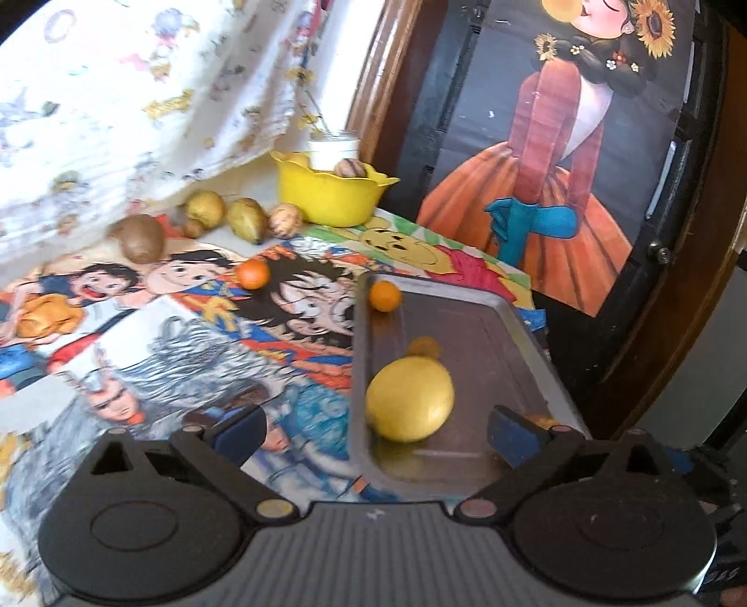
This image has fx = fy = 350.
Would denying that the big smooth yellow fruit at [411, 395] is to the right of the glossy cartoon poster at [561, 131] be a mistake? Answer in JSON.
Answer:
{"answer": "no"}
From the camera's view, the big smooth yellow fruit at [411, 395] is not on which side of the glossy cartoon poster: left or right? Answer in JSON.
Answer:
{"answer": "right"}
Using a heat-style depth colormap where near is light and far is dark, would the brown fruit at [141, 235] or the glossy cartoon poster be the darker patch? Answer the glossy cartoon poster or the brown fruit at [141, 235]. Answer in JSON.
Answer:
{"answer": "the glossy cartoon poster"}
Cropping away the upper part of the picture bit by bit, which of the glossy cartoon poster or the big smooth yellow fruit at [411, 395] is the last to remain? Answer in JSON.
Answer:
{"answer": "the big smooth yellow fruit"}
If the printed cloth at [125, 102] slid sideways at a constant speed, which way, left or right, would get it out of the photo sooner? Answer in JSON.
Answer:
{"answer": "left"}
